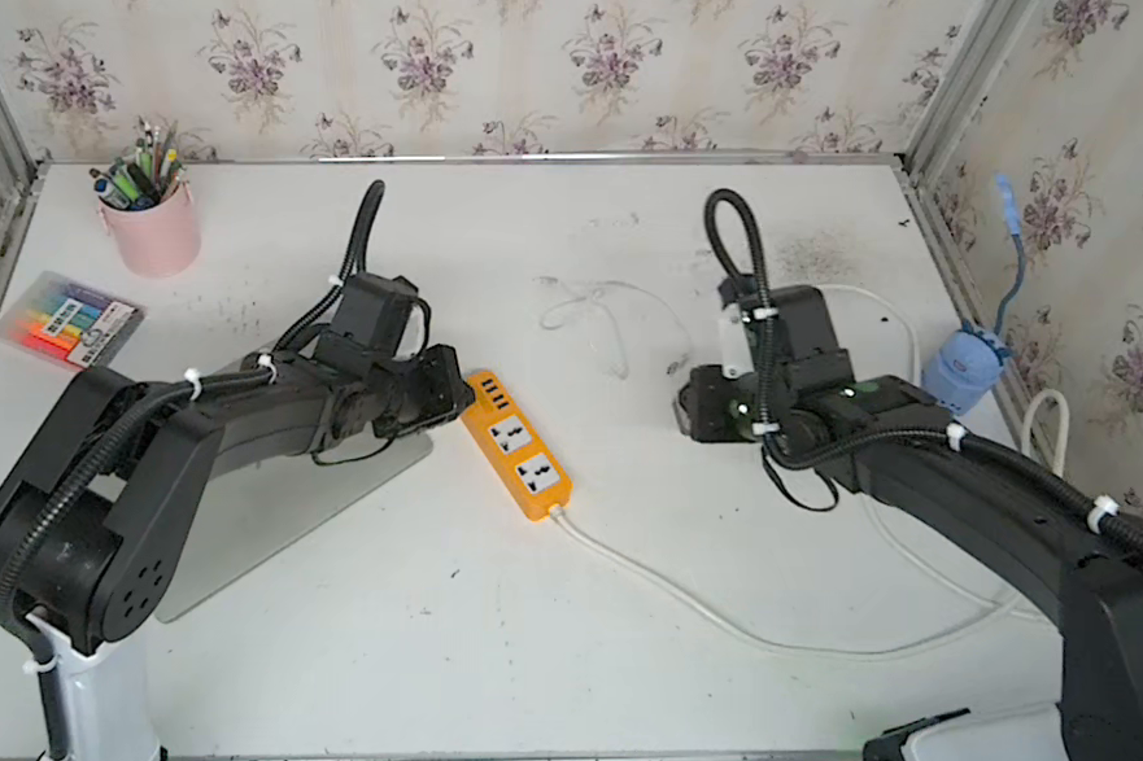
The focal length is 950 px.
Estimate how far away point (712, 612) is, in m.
0.841
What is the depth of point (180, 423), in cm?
52.3
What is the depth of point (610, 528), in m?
0.906
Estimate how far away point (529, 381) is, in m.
0.992
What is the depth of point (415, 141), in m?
1.234
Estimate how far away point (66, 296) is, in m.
1.066
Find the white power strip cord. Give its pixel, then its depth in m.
(568, 559), 0.897 m
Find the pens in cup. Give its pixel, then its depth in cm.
(153, 171), 104.9 cm
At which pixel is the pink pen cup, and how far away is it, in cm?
(162, 240), 104.3 cm
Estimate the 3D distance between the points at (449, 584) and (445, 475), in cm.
10.7
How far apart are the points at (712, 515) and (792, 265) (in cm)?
35.1
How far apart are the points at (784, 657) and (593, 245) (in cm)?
49.4
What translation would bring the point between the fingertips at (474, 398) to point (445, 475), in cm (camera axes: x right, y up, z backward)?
-2.9, -7.4, 1.3
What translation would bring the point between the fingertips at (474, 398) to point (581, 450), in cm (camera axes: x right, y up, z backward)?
10.8, -5.1, 0.4
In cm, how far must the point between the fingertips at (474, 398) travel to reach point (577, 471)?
12.5
